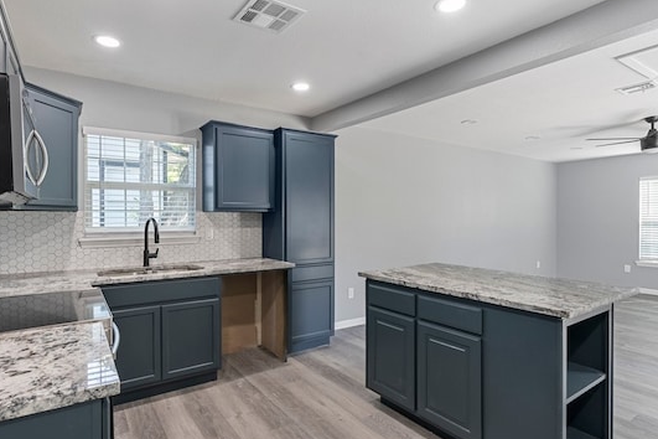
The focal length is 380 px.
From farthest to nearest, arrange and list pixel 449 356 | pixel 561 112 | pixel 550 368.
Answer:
pixel 561 112 → pixel 449 356 → pixel 550 368

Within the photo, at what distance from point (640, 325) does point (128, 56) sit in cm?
642

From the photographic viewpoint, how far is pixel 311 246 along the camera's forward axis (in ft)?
12.9

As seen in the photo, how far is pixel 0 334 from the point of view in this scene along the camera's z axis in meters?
1.28

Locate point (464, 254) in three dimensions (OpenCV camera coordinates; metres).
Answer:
(2.15, 0.58, 6.24)

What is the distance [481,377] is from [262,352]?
7.64 feet

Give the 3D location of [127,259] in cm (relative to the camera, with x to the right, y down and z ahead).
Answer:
(-179, 36, 321)

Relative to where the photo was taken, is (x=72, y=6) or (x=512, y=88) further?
(x=512, y=88)

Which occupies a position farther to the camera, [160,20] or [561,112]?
[561,112]

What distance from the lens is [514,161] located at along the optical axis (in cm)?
723

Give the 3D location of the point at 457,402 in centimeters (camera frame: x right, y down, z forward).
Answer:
(73, 105, 219)

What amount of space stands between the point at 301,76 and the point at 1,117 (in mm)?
2372

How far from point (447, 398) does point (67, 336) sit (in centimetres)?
200

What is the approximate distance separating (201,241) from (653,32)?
3.76 meters

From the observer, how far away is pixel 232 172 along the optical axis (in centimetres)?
353

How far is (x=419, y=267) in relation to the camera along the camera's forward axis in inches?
121

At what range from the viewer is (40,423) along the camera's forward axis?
0.82 m

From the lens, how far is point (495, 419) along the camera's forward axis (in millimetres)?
2031

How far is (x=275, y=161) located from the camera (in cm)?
383

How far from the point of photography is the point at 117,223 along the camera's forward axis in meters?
3.20

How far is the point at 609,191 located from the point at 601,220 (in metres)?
0.54

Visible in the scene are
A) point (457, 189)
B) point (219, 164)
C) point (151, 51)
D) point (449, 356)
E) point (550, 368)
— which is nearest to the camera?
point (550, 368)

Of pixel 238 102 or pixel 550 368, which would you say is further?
pixel 238 102
